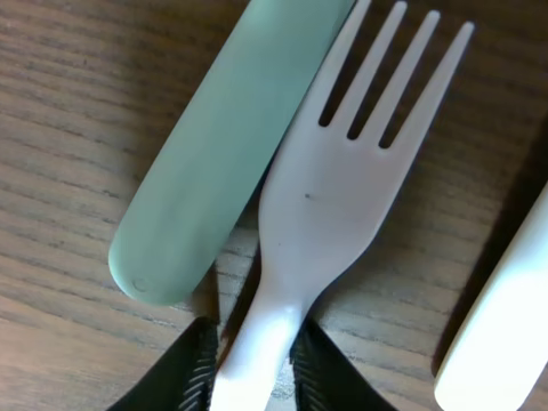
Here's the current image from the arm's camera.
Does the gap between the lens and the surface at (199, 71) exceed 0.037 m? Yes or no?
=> Yes.
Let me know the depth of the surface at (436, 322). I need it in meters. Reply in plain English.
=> Seen from the camera, the surface at (436, 322) lies at a depth of 0.096 m.
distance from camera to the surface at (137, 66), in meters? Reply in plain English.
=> In this image, the depth of the surface at (137, 66) is roughly 0.072 m.
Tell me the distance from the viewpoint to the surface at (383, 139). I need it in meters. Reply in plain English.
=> Along the camera's viewing axis, the surface at (383, 139) is 0.076 m out.
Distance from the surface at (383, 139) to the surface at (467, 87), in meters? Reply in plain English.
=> The distance separating the surface at (467, 87) and the surface at (383, 139) is roughly 0.018 m.
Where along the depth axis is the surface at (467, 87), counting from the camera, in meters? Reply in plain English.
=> From where the picture was taken, the surface at (467, 87) is about 0.073 m away.
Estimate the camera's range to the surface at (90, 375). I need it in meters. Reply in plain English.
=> Measured from the camera, the surface at (90, 375) is 0.109 m away.
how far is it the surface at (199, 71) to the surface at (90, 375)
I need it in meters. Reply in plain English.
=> Between the surface at (199, 71) and the surface at (90, 375), the distance is 0.096 m.
